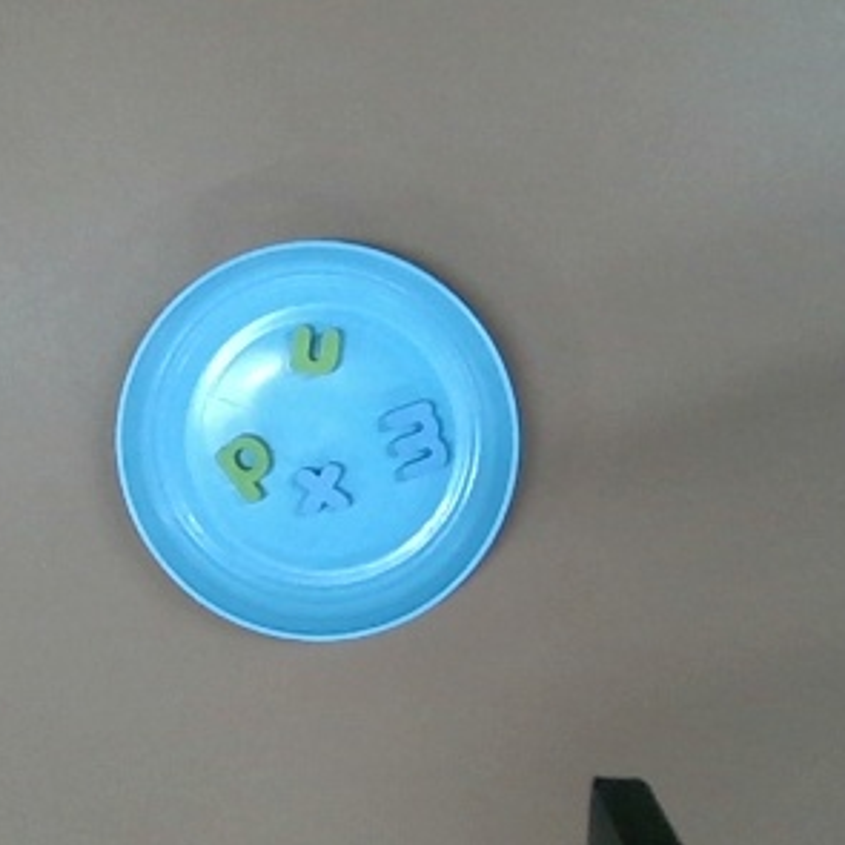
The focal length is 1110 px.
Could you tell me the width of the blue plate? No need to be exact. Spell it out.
twenty centimetres

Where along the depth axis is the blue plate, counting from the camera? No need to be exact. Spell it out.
fifty-seven centimetres

